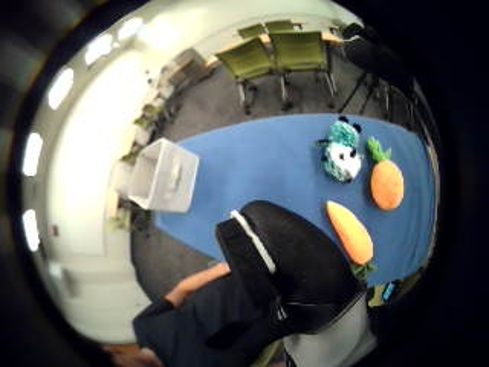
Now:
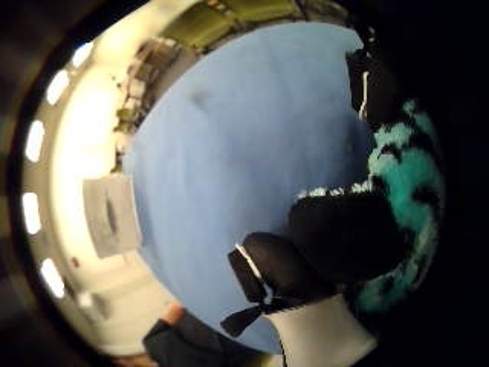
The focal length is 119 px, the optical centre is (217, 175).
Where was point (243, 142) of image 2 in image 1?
[299, 148]
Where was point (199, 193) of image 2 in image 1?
[280, 161]
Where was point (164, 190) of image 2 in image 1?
[253, 162]
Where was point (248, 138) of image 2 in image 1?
[300, 147]
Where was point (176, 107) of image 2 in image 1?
[267, 128]
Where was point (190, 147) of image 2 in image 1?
[277, 145]
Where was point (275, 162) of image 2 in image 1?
[307, 153]
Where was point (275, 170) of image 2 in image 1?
[307, 155]
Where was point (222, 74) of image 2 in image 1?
[293, 125]
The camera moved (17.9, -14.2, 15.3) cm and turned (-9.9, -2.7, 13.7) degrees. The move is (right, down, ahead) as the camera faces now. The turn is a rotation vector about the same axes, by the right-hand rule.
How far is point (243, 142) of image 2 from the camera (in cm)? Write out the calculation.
Match in image 1: (299, 148)
Lens distortion: too large to triangulate
Depth by eye: about 8.3 cm
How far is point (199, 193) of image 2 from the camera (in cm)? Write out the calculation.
Match in image 1: (280, 161)
Lens distortion: too large to triangulate
Depth by eye: about 11.5 cm
